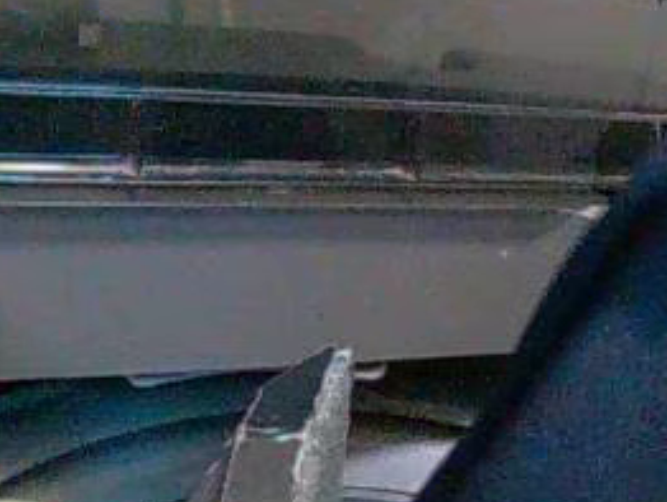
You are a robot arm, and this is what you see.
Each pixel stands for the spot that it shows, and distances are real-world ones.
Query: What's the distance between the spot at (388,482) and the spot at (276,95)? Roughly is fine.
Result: Approximately 6 in.
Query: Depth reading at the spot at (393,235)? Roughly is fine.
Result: Around 14 in.
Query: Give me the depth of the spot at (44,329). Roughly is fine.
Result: Depth: 14 in.
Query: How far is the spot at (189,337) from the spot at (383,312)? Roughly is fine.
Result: Roughly 3 in.
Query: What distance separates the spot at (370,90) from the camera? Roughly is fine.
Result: Approximately 14 in.
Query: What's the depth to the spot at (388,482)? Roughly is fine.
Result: Looks like 16 in.
